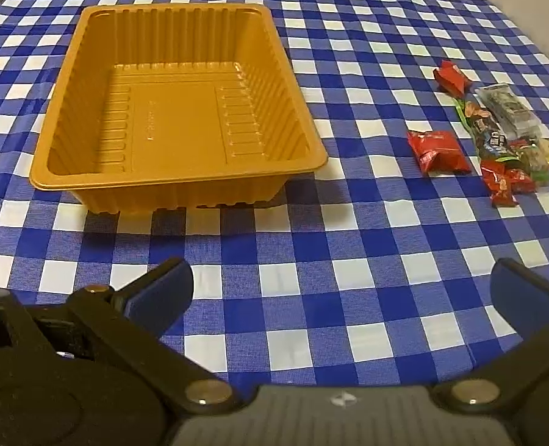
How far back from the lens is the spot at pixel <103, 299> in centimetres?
9.6
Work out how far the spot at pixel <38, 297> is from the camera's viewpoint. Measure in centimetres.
29.6
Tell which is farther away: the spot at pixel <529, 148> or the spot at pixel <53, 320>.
spot at pixel <529, 148>
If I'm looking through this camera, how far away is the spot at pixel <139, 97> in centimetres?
44.7
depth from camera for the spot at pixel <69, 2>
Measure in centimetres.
56.6
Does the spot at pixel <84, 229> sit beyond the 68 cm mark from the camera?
no
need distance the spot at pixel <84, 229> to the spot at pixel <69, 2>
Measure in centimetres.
42.3
